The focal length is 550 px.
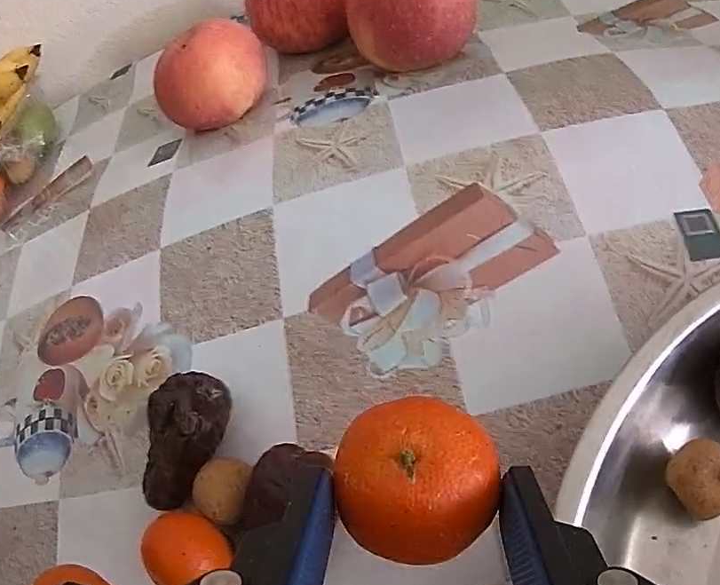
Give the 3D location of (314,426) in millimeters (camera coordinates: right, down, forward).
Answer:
(-18, 51, 206)

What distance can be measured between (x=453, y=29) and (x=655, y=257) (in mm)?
167

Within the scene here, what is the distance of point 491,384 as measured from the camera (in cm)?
19.4

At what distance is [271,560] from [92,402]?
0.203 meters

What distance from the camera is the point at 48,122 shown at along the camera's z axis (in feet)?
1.307

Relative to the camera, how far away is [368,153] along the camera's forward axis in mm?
267

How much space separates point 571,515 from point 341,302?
129 millimetres

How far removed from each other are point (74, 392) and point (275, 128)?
7.22 inches

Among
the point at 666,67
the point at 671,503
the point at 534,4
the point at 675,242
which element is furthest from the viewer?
the point at 534,4

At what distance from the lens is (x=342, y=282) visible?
0.233 m

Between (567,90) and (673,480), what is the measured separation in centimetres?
19.8

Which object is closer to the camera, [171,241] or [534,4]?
[171,241]

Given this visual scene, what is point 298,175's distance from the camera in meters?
0.272

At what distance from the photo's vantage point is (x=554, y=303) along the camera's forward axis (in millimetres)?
202

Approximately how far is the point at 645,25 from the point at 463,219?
20.6 cm

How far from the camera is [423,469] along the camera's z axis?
0.104 meters

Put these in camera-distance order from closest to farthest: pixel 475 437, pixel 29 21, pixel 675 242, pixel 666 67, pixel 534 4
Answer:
pixel 475 437 < pixel 675 242 < pixel 666 67 < pixel 534 4 < pixel 29 21

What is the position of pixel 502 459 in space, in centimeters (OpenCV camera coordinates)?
(4.9, 5.8, 17.9)

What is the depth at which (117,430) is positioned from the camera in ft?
0.763

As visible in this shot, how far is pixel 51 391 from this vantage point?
0.841 feet

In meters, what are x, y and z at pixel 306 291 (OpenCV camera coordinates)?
(-0.023, 0.000, 0.236)

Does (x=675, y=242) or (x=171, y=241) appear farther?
(x=171, y=241)

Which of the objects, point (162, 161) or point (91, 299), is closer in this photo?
point (91, 299)
